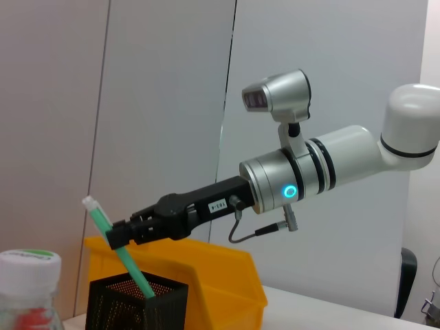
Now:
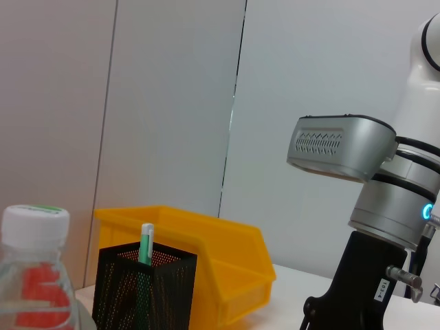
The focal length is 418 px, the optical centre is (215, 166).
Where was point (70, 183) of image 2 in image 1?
[60, 213]
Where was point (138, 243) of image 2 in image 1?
[127, 274]
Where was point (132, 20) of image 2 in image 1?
[121, 49]
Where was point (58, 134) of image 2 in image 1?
[48, 164]
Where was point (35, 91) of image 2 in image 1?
[25, 122]
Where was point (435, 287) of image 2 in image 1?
[426, 302]
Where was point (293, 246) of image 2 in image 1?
[284, 267]
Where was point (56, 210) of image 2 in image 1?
[48, 254]
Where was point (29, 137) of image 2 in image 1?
[19, 169]
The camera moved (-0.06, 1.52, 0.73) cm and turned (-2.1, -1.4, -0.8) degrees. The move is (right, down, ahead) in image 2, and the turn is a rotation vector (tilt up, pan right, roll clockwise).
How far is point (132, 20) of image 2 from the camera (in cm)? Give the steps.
Match in image 1: (121, 49)
Lens distortion: small
With the camera's turn undone = (121, 49) rotated by (2.1, 1.4, 0.8) degrees = (132, 32)
Disparity in y = 32 - 20 = 12 px
Pixels from centre = 32 - 166 = -134 px
Depth = (focal length * move down - pixels from centre * move ahead) / disparity = (418 * 1.52 - (-134) * 0.73) / 12 = (635.36 - (-97.82)) / 12 = 733.18 / 12 = 61.1 cm
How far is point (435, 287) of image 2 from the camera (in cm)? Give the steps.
Match in image 1: (426, 302)
Lens distortion: small
With the camera's turn undone = (426, 302) rotated by (2.1, 1.4, 0.8) degrees = (435, 290)
Disparity in y = 290 - 287 = 3 px, too small to triangulate
Depth ~ 181.6 cm
